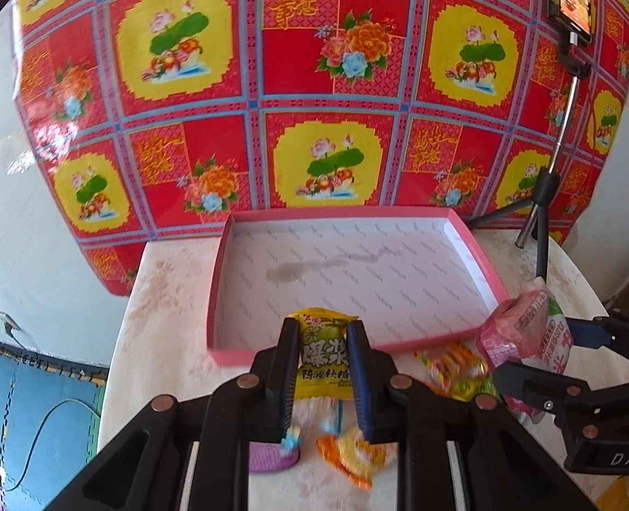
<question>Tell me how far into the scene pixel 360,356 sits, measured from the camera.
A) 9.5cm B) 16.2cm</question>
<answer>A) 9.5cm</answer>
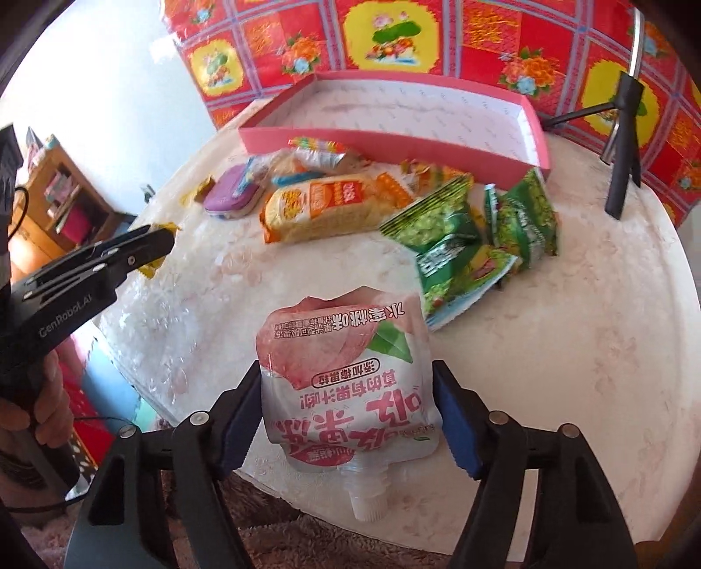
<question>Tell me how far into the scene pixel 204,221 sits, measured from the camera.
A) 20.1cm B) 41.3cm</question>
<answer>A) 20.1cm</answer>
